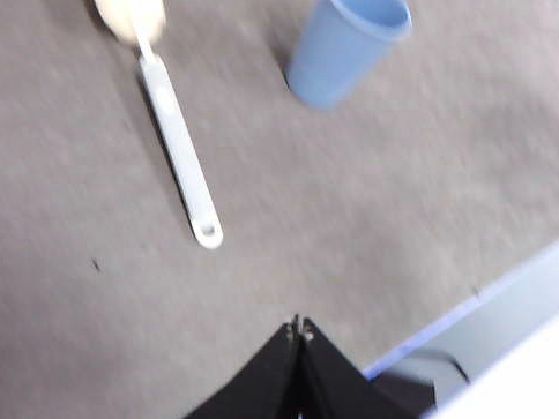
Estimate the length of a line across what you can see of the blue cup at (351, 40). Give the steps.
Physical span ~ 7.1 cm
Edge pixels: (306, 23), (384, 53)
Span in pixels = sqrt((384 - 306)**2 + (53 - 23)**2) = 84 px
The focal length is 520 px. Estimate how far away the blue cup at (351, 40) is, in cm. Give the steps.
Distance from the camera = focal length * physical span / span in pixels = 520 * 7.1 / 84 = 44.0 cm
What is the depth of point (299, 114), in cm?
48.0
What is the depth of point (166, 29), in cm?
46.7
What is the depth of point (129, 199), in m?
0.36
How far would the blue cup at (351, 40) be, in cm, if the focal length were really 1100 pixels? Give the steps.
Distance from the camera = focal length * physical span / span in pixels = 1100 * 7.1 / 84 = 93.0 cm
